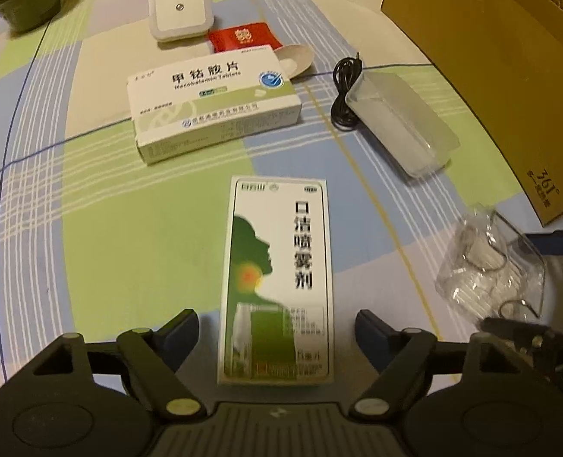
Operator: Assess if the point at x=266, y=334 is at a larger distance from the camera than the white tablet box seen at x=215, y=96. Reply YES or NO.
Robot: NO.
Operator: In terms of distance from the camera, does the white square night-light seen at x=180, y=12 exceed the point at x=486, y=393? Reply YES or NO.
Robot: YES.
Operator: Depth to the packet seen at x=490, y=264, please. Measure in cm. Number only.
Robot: 19.5
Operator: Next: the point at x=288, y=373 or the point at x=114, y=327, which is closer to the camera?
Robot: point at x=288, y=373
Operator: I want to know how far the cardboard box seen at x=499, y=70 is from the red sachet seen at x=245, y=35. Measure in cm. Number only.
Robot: 23.8
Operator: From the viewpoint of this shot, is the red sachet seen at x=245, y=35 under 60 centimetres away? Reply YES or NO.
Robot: YES.
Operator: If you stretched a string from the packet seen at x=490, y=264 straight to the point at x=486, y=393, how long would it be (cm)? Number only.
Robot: 17.4
